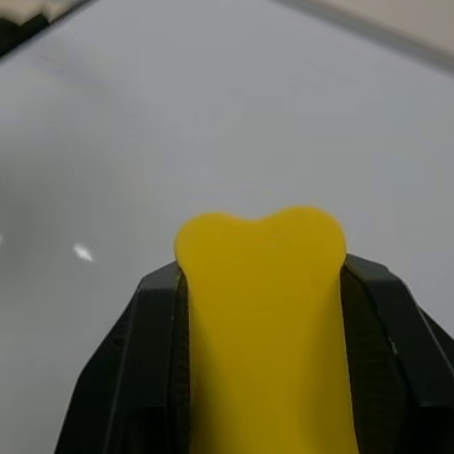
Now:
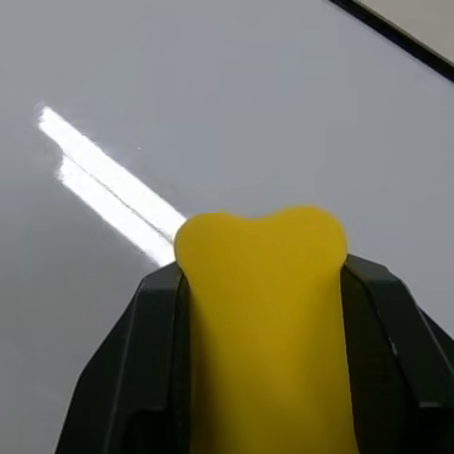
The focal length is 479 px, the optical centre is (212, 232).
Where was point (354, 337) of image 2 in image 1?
on the gripper
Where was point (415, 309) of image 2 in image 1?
on the gripper
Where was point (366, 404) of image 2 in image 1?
on the gripper
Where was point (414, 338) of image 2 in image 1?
on the gripper
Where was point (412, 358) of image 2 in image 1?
on the gripper
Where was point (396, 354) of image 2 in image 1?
on the gripper
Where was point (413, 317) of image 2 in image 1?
on the gripper
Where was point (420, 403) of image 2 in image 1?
on the gripper
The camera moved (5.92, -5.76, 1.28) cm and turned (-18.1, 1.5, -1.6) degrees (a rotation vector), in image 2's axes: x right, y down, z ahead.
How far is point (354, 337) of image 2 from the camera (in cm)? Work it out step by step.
Match in image 1: it moves with the camera, so can't triangulate
Depth ≈ 8.1 cm
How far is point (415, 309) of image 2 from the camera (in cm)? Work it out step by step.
Match in image 1: it moves with the camera, so can't triangulate
Depth ≈ 7.3 cm
